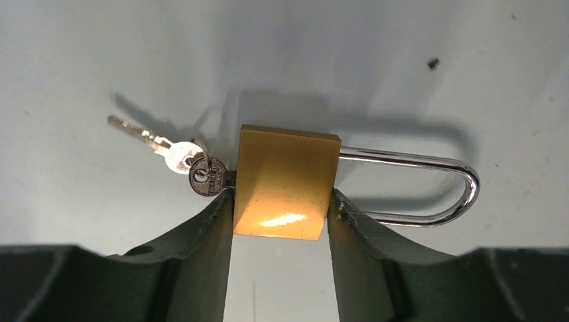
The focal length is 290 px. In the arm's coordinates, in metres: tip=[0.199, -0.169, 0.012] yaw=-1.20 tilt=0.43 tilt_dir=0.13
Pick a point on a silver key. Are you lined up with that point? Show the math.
Silver key: pixel (178, 152)
Spot straight below the gripper: (283, 198)
Gap right in the picture ≈ -0.049 m
Gap up in the picture ≈ 0.026 m
Picture right, in the arm's axes = (cos(yaw), sin(yaw)) = (cos(-1.20), sin(-1.20)) = (0.362, -0.932)
Picture up, in the arm's axes = (-sin(yaw), cos(yaw)) = (0.932, 0.362)
Move = gap right · picture right + gap up · picture up = -0.049 · (0.362, -0.932) + 0.026 · (0.932, 0.362) = (0.006, 0.055) m
Target = tip + move = (0.199, -0.169) + (0.006, 0.055) = (0.205, -0.114) m
Length of the move = √(0.006² + 0.055²) = 0.055 m
Lined up (within 0.02 m)? 0.055 ≥ 0.02, so no
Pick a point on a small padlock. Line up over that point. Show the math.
Small padlock: pixel (287, 167)
Spot straight below the gripper: (283, 198)
Gap right in the picture ≈ 0.001 m
Gap up in the picture ≈ 0.023 m
Picture right, in the arm's axes = (cos(yaw), sin(yaw)) = (cos(-1.20), sin(-1.20)) = (0.362, -0.932)
Picture up, in the arm's axes = (-sin(yaw), cos(yaw)) = (0.932, 0.362)
Move = gap right · picture right + gap up · picture up = 0.001 · (0.362, -0.932) + 0.023 · (0.932, 0.362) = (0.022, 0.007) m
Target = tip + move = (0.199, -0.169) + (0.022, 0.007) = (0.221, -0.162) m
Length of the move = √(0.022² + 0.007²) = 0.023 m
Lined up before moving (within 0.02 m)? 0.023 ≥ 0.02, so no
